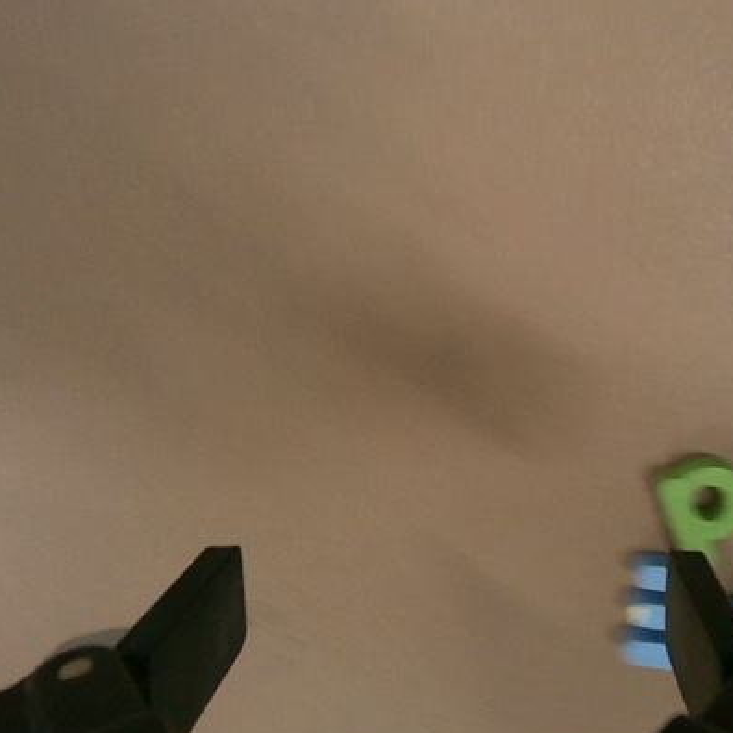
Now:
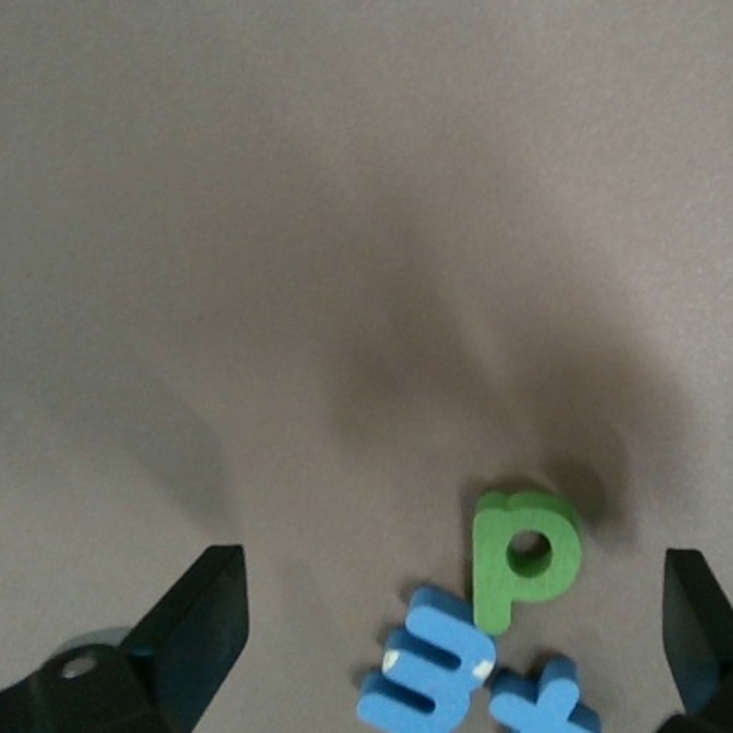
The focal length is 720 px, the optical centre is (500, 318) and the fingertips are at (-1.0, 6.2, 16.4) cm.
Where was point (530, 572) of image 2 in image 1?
[714, 516]
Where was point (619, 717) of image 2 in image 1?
out of view
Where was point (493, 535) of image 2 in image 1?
[675, 498]
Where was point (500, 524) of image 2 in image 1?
[678, 489]
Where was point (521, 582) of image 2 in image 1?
[709, 525]
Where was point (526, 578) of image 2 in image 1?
[712, 521]
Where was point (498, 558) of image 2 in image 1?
[685, 513]
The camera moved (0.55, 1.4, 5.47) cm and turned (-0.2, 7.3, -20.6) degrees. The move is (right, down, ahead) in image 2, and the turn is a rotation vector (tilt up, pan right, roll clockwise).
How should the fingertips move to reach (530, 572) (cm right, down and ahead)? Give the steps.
Match in image 1: (714, 516)
Lens distortion: small
Corrected for the turn = (714, 516) rotated by (0.2, -7.3, 20.6) degrees = (539, 554)
Shift in y = 554 − 572 = -18 px
Pixels from centre = 554 − 318 = 236 px
Depth = (focal length × move down − pixels from centre × move ahead) / shift = (720 × 1.4 − 236 × 5.47) / (-18) = (1008 − 1290.92) / (-18) = -282.92 / (-18) = 15.7 cm
Right of the camera = (x − centre x) × depth / focal length = (530 − 500) × 15.7 / 720 = 0.7 cm
Down from the camera = (y − centre y) × depth / focal length = (572 − 318) × 15.7 / 720 = 5.5 cm
From the fingertips = (right, down, depth) − fingertips = (0.7, 5.5, 15.7) − (-1.0, 6.2, 16.4) = (1.7, -0.7, -0.7) cm
Between the fingers? yes
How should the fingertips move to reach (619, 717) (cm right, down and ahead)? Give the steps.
Match in image 1: out of view, so can't triangulate
Estimated depth ≈ 17.9 cm
Right of the camera = (x − centre x) × depth / focal length = (619 − 500) × 17.9 / 720 = 3.0 cm
Down from the camera = (y − centre y) × depth / focal length = (717 − 318) × 17.9 / 720 = 9.9 cm
From the fingertips = (right, down, depth) − fingertips = (3.0, 9.9, 17.9) − (-1.0, 6.2, 16.4) = (4.0, 3.7, 1.5) cm
Between the fingers? no
